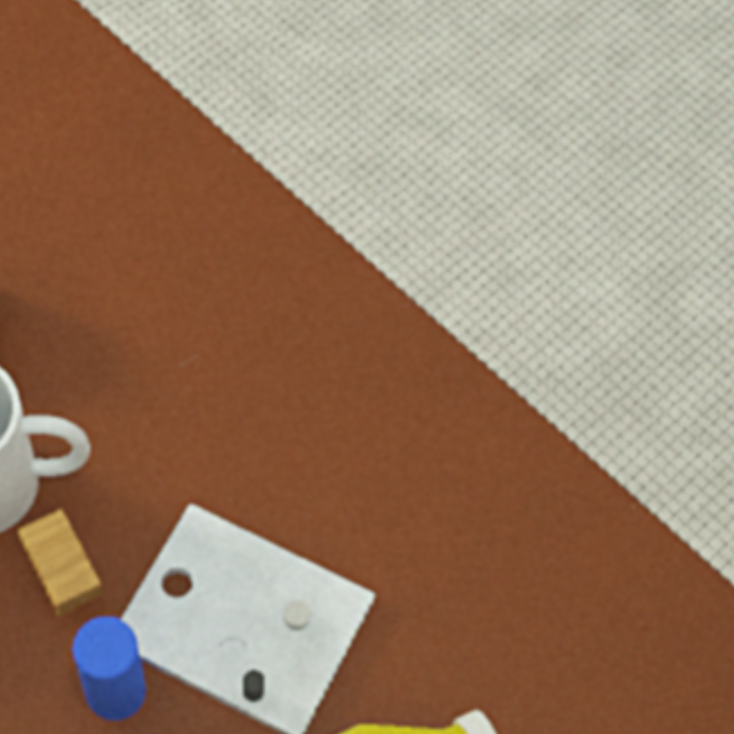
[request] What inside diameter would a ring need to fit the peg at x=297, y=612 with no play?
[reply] 0.6 inches
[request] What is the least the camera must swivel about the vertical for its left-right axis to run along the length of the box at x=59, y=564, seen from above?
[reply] 60 deg
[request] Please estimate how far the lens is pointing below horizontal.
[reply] 60 deg
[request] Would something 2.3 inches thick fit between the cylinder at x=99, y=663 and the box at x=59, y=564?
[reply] nope
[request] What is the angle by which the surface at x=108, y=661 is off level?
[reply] 1 deg
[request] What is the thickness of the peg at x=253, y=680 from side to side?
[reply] 0.5 inches
